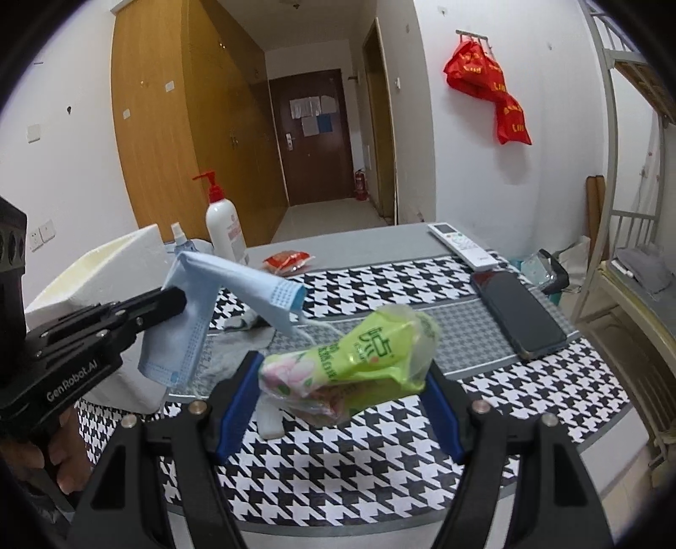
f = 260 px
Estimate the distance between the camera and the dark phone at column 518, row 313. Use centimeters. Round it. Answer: ~26 cm.
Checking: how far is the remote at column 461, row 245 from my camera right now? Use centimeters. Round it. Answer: ~41 cm.
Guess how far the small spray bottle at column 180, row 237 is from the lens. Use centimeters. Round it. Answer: ~40 cm.
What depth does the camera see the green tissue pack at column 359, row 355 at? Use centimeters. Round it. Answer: ~9 cm.
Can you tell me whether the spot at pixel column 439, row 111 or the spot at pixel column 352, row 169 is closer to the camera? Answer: The spot at pixel column 439, row 111.
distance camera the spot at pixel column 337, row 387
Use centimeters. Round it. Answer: ~10 cm.
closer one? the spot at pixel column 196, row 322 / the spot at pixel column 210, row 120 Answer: The spot at pixel column 196, row 322.
